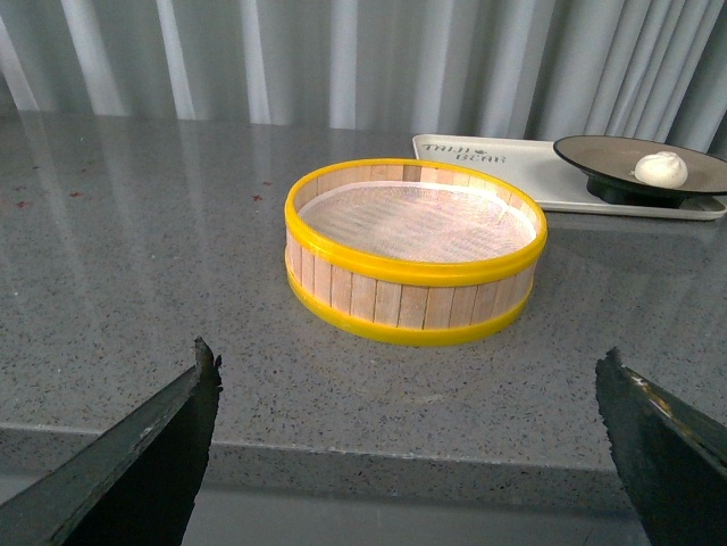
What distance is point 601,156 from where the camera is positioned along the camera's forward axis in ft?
2.08

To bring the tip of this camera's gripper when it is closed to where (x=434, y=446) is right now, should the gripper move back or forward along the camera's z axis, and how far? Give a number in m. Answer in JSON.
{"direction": "forward", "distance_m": 0.152}

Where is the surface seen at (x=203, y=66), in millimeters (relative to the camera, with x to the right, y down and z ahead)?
(-276, -370, 783)

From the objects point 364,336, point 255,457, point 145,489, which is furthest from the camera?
point 364,336

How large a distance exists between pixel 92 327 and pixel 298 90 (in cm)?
62.0

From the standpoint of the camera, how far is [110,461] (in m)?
0.07

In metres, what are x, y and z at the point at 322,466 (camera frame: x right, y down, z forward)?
(-0.023, 0.105, 0.254)

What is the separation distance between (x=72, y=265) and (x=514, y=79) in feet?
2.27

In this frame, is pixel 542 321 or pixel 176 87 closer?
pixel 542 321

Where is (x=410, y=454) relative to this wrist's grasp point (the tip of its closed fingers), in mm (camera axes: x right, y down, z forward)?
(18, 75, 147)

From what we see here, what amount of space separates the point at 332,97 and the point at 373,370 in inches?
24.76

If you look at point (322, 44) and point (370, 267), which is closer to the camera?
point (370, 267)

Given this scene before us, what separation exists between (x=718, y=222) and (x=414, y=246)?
0.42 metres

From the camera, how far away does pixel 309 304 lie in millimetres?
351

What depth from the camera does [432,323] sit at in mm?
315

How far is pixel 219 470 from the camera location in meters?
0.26

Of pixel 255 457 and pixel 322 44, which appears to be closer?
pixel 255 457

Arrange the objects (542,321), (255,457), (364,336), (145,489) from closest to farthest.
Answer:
(145,489)
(255,457)
(364,336)
(542,321)

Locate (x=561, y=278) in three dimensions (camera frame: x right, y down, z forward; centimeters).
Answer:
(18.5, -0.2, 41.9)

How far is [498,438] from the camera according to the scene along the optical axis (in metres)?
0.26

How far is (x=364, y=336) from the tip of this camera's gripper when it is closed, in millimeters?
227

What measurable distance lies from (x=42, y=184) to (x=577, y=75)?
2.619 ft

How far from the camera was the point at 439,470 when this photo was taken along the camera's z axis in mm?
250

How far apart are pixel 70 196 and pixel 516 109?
679 millimetres

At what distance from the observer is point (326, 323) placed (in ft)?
1.12

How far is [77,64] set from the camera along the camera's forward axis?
31.44 inches

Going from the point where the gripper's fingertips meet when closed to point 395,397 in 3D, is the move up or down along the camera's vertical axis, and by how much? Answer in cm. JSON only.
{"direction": "down", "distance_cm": 5.2}
